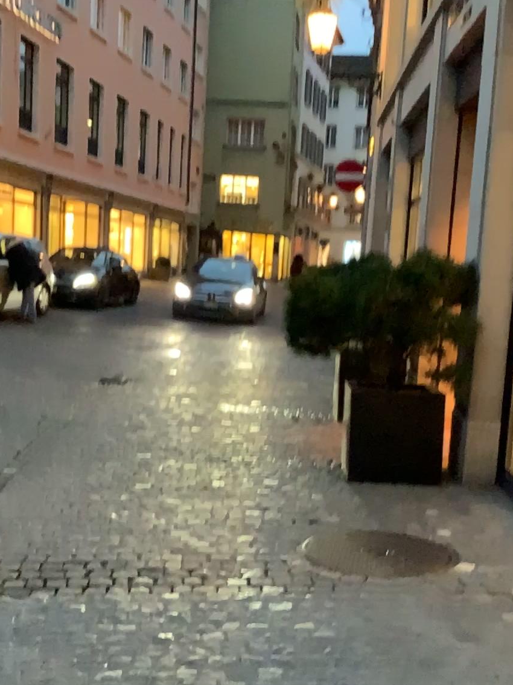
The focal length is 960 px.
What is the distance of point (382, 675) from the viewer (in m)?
3.08

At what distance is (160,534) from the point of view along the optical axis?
15.0 feet

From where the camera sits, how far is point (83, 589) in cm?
382

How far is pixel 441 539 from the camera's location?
463 cm

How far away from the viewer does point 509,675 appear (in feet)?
10.2

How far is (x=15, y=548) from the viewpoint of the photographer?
14.1 ft

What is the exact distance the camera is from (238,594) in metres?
3.82

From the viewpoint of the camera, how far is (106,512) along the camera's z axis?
4928 mm
